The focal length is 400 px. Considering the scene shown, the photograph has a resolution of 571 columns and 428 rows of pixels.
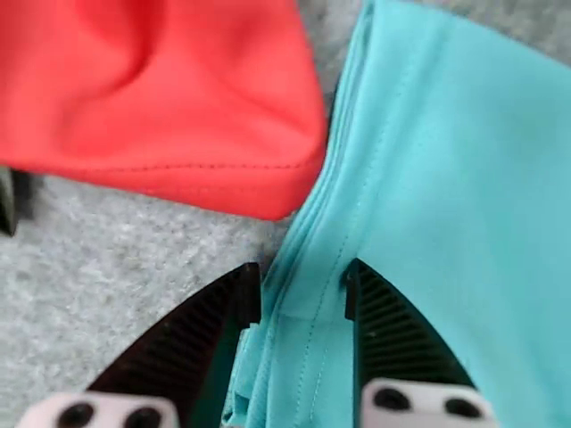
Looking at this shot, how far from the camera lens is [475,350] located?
5.21 inches

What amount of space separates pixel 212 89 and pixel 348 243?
0.059 metres

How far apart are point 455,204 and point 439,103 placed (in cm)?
3.0

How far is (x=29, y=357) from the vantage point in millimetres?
141

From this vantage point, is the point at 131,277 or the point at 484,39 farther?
the point at 131,277

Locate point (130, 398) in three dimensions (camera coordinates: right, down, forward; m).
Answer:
(-0.027, 0.035, 0.076)

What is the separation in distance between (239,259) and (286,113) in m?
0.052

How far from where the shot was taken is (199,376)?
0.084 meters

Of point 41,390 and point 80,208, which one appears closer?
point 80,208

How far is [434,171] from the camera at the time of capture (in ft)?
0.369

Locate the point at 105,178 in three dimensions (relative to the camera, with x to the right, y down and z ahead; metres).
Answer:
(-0.038, -0.007, 0.093)

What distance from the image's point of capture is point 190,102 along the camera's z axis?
0.092 metres

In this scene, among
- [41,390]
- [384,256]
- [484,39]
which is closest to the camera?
[484,39]

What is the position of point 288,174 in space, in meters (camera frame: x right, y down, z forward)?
(0.003, -0.008, 0.097)

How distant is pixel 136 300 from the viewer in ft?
0.429

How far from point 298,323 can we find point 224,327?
3.5cm

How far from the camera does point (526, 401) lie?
0.135 m

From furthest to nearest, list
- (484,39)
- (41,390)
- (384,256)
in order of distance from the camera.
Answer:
(41,390) → (384,256) → (484,39)

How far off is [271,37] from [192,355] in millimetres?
70

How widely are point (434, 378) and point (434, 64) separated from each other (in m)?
0.073

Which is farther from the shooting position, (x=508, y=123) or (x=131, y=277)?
(x=131, y=277)

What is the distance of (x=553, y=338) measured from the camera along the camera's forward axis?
13.1 cm

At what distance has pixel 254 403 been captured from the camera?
131 mm
